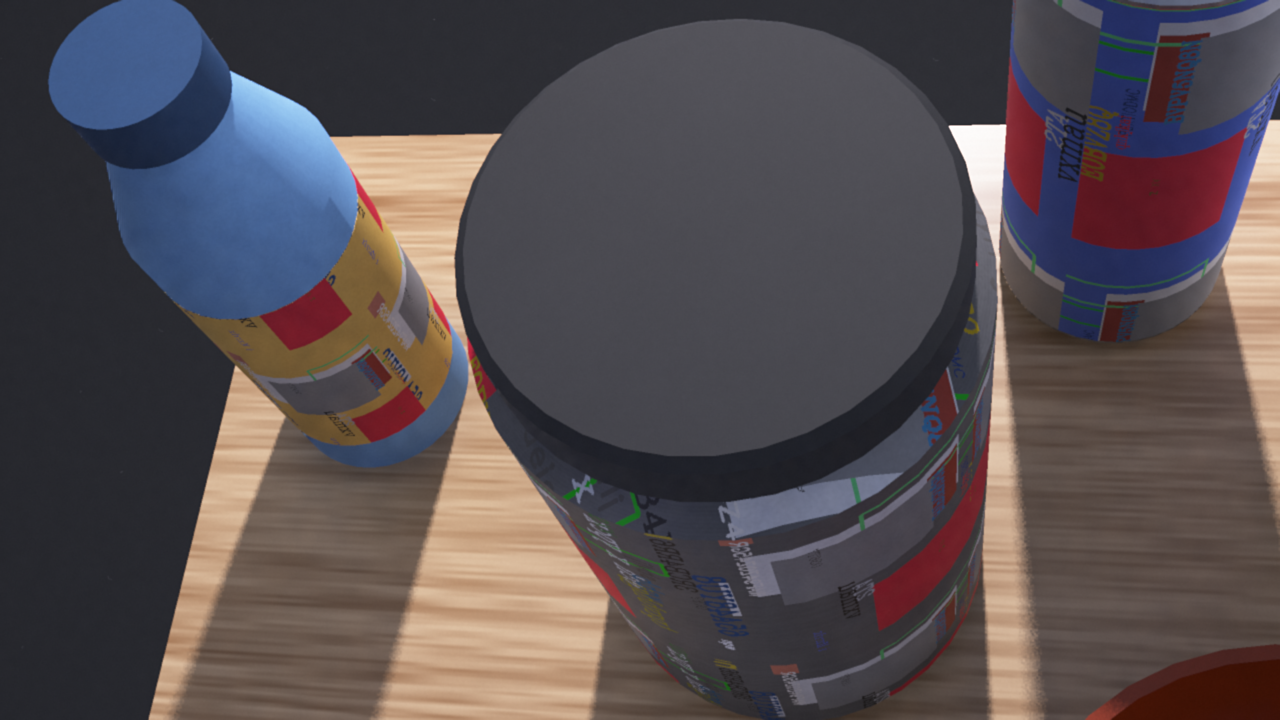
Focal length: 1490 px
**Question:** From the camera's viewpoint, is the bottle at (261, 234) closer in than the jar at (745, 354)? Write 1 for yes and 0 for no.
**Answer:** 0

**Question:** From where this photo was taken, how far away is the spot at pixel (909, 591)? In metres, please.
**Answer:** about 0.273 meters

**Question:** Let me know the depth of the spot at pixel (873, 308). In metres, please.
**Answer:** about 0.213 meters

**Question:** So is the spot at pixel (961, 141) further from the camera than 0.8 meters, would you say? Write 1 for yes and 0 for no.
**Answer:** 0

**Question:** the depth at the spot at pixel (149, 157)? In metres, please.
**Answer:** about 0.274 meters

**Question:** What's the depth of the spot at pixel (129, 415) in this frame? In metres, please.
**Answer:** about 1.324 meters

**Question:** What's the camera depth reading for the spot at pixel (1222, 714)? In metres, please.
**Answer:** about 0.302 meters

